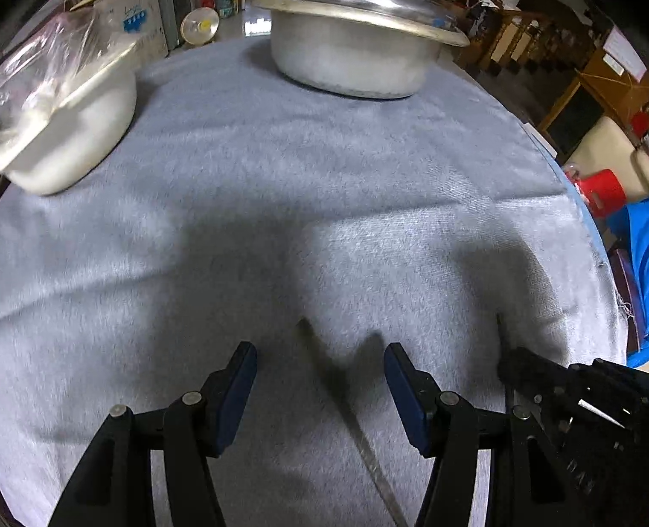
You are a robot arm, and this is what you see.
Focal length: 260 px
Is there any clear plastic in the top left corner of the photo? Yes, there is.
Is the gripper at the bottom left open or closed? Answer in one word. Open
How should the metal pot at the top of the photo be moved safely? Hold it by both sides and keep it level so the lid doesn't slide off.
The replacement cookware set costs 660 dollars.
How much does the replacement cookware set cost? 660 dollars
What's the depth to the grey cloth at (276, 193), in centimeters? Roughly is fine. Roughly 16 cm from the viewpoint.
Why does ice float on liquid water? Ice floats because it is less dense than liquid water.
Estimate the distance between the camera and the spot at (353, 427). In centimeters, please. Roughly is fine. The depth is 11 cm.
